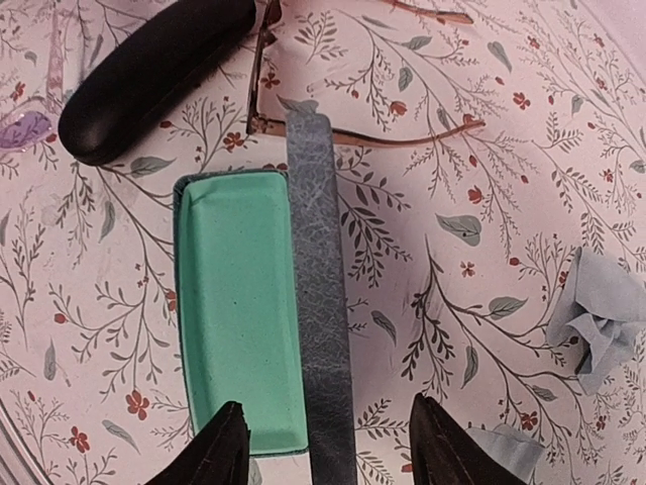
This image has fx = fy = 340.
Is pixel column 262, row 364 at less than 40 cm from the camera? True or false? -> true
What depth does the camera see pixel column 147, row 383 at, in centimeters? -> Pixel column 147, row 383 is at a depth of 17.9 cm.
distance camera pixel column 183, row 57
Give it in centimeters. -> Pixel column 183, row 57 appears at a camera distance of 17.6 cm.
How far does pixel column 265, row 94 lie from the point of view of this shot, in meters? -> Pixel column 265, row 94 is at a depth of 0.211 m.
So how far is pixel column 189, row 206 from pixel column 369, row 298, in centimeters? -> The distance of pixel column 189, row 206 from pixel column 369, row 298 is about 11.9 cm.
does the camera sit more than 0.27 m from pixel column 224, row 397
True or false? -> false
